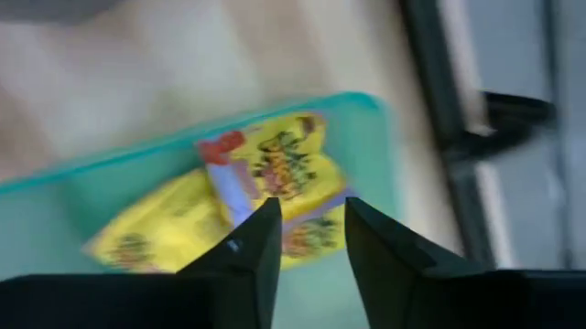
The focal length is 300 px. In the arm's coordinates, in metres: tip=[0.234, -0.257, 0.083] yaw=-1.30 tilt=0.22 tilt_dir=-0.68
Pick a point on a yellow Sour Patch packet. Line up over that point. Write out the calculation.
Yellow Sour Patch packet: pixel (166, 231)
Going straight down, the gripper lands at: (289, 171)
Gap right in the image: about -0.072 m
Gap up in the image: about -0.037 m
Image right, in the arm's axes = (cos(yaw), sin(yaw)) = (cos(-1.30), sin(-1.30)) = (0.267, -0.964)
Image up, in the arm's axes = (-sin(yaw), cos(yaw)) = (0.964, 0.267)
Move = gap right * image right + gap up * image up = -0.072 * (0.267, -0.964) + (-0.037) * (0.964, 0.267) = (-0.055, 0.060) m
Target = tip + move = (0.234, -0.257) + (-0.055, 0.060) = (0.179, -0.197) m
Distance to move = sqrt((-0.055)^2 + 0.060^2) = 0.081 m
Lined up before the move (within 0.02 m)? 0.081 >= 0.02, so no
